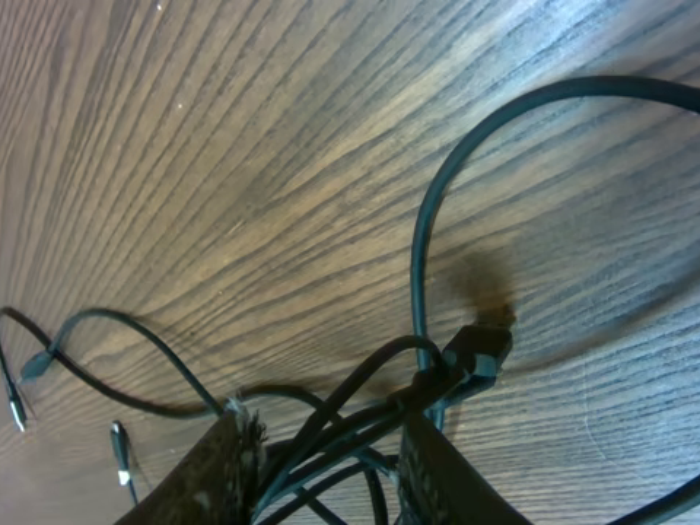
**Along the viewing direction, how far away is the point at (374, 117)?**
5.9 inches

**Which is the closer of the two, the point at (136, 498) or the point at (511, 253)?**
The point at (511, 253)

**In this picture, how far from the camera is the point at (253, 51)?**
6.4 inches

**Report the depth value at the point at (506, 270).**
5.8 inches

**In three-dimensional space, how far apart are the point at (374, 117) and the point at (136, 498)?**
14.3 inches

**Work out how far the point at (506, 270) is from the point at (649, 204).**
1.6 inches

